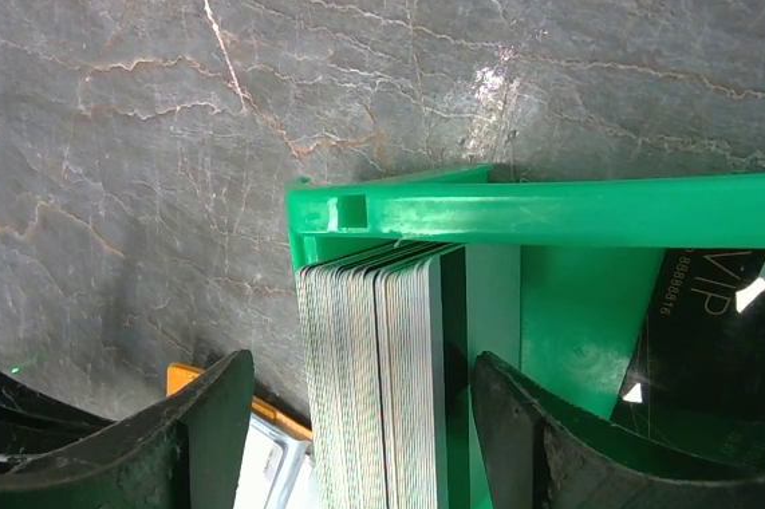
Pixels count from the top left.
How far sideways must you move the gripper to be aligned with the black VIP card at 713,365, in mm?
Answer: 102 mm to the right.
